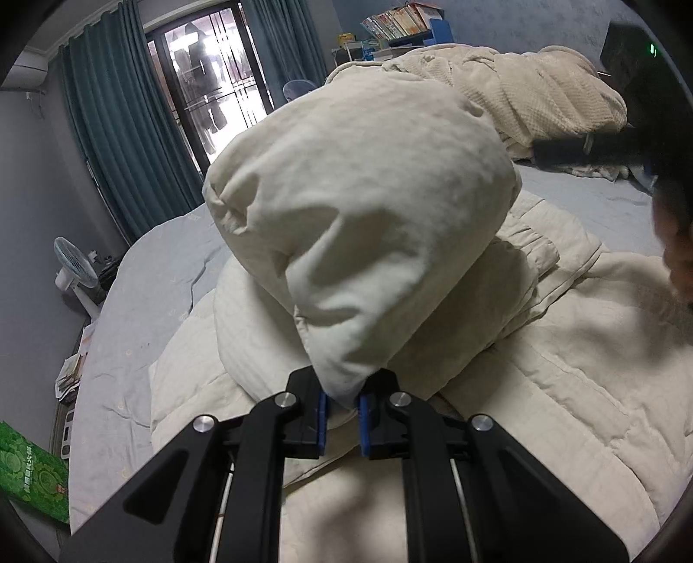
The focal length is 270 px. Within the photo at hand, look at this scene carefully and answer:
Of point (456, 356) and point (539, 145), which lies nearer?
point (539, 145)

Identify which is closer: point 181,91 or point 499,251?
point 499,251

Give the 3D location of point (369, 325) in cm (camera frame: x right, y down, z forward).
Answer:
(0.7, 1.2, 7.5)

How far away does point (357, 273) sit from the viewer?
0.249 feet

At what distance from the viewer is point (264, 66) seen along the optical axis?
162.6 centimetres

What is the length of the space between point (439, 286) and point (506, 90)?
74.5 centimetres

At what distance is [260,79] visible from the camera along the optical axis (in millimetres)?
1863

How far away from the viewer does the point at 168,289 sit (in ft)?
1.492

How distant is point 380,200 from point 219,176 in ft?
0.198

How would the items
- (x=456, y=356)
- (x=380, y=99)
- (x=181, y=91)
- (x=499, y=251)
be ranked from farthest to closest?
(x=181, y=91), (x=499, y=251), (x=456, y=356), (x=380, y=99)

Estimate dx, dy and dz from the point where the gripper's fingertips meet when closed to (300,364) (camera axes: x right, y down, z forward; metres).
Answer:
(-0.022, 0.006, 0.001)

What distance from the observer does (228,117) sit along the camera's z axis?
201.5cm

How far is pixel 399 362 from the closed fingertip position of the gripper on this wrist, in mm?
55

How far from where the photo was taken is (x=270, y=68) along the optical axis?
1.627 meters

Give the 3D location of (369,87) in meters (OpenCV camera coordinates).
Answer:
(0.009, -0.073, 0.079)

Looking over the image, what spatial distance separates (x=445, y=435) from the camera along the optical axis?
60 millimetres

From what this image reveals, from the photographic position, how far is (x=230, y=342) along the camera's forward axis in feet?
0.479

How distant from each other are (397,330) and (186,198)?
8.015ft

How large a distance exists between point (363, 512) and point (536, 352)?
17.5cm

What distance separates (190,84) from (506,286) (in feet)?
9.183

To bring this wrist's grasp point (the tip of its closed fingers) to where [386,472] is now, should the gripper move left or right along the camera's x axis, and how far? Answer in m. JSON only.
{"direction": "right", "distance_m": 0.026}

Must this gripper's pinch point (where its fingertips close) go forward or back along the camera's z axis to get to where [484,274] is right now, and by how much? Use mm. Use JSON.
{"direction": "forward", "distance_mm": 55}

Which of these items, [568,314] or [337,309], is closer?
[337,309]

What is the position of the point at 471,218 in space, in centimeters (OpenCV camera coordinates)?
(4.1, -2.1, 7.7)

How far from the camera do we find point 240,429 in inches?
2.63

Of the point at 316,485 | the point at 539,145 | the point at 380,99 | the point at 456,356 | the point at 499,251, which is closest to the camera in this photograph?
the point at 380,99

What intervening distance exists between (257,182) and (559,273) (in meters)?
0.276
